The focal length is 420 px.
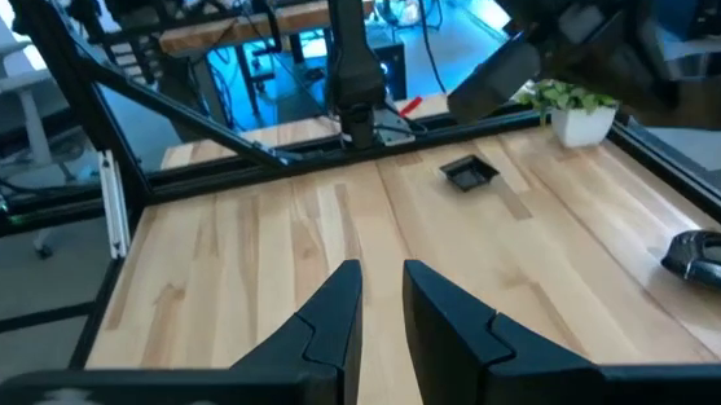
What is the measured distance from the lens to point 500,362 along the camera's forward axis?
2.33 inches

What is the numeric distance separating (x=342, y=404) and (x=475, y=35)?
12.569 feet

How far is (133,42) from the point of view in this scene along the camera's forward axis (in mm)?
1554

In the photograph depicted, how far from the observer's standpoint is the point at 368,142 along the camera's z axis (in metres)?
0.68

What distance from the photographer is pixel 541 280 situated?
45.5cm

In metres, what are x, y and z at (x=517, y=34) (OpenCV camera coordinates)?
(0.095, -0.102, 0.260)

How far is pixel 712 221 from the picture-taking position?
0.49m

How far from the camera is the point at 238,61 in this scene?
2473 mm

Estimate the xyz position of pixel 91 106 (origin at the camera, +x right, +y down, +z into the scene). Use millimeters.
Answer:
(-360, -128, 555)

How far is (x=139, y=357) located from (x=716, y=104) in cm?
52.8

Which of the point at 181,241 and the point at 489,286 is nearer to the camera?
the point at 489,286

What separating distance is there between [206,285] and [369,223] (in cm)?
22.0

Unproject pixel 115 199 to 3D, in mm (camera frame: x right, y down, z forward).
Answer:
(-346, -4, 587)

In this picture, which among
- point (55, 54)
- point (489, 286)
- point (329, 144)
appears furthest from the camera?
point (329, 144)

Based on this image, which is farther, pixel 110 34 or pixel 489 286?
pixel 110 34

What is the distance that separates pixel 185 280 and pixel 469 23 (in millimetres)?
3788

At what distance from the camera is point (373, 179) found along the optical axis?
64.1 centimetres

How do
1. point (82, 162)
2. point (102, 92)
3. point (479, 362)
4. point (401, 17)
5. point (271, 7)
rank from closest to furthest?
point (479, 362), point (102, 92), point (271, 7), point (82, 162), point (401, 17)

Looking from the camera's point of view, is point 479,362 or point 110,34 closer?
point 479,362

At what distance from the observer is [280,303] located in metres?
0.47

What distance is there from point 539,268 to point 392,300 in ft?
0.54

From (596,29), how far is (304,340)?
0.793ft

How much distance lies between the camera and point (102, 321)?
19.01 inches
